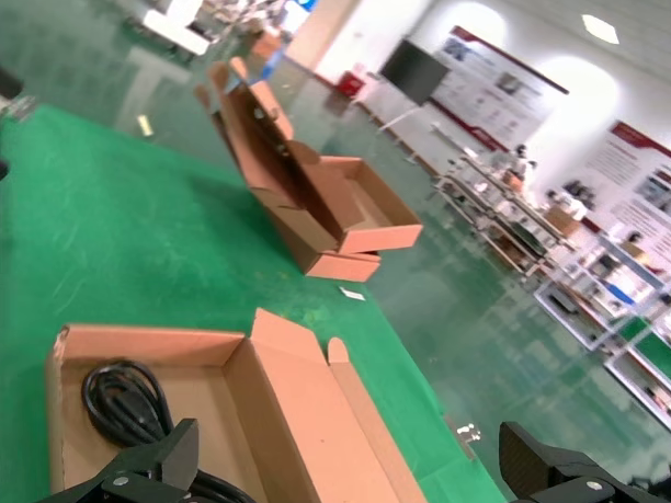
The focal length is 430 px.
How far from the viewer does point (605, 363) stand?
168.87 inches

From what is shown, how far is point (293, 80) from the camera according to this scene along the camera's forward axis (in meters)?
6.078

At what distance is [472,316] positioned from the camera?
3519 millimetres

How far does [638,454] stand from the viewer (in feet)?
10.452

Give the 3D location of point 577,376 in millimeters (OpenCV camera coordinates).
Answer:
(2190, 1134, 3846)

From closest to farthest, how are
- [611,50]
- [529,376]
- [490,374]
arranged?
[490,374], [529,376], [611,50]

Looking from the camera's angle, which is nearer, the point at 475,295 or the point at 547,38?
the point at 475,295

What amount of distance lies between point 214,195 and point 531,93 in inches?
260.72

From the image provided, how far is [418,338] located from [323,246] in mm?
2036

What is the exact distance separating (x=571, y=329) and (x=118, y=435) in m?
5.423

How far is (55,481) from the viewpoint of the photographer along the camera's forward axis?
292 mm

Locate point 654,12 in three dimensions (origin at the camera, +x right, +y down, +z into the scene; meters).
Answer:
(3.952, -2.967, 5.313)

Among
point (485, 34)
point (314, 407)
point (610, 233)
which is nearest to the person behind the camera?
point (314, 407)

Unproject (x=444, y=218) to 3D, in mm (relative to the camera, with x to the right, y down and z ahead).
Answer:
(1470, -442, 5804)

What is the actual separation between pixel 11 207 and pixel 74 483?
31.2cm

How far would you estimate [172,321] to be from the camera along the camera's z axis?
488mm

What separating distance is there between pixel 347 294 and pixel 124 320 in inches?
16.91

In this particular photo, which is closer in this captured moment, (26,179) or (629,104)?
(26,179)

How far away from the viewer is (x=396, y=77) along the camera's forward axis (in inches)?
293.29

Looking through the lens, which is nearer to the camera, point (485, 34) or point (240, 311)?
point (240, 311)

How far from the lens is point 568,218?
17.097 ft

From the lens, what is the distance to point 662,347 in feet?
12.769

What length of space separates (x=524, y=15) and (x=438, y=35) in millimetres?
1421
